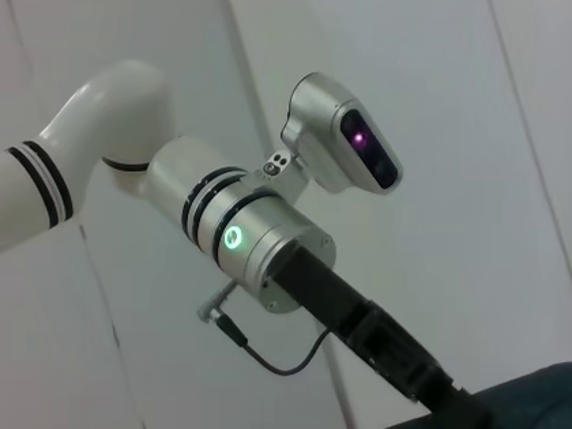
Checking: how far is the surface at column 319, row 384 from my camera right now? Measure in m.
Roughly 1.648 metres

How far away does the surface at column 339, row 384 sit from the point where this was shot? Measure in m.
Roughly 1.658 metres

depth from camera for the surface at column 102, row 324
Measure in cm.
Roughly 159.0 centimetres

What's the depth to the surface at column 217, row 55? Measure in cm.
Roughly 164.2 centimetres

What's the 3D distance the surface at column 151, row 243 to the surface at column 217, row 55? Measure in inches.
Roughly 15.4 inches

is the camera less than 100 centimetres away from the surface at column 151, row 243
No

